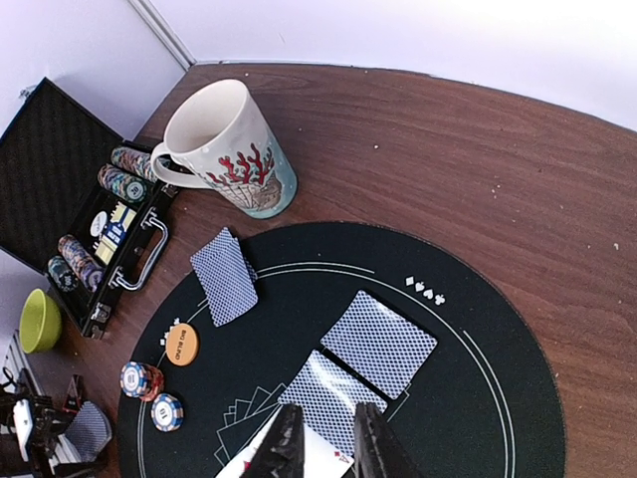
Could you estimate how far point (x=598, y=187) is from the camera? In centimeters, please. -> 26.4 cm.
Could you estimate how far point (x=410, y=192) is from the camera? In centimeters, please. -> 33.5 cm.
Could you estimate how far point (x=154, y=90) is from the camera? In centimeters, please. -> 64.2 cm.
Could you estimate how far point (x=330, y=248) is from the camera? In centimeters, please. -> 33.6 cm.
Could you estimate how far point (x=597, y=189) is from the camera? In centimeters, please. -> 26.4 cm.
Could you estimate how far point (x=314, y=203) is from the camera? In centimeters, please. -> 36.9 cm.
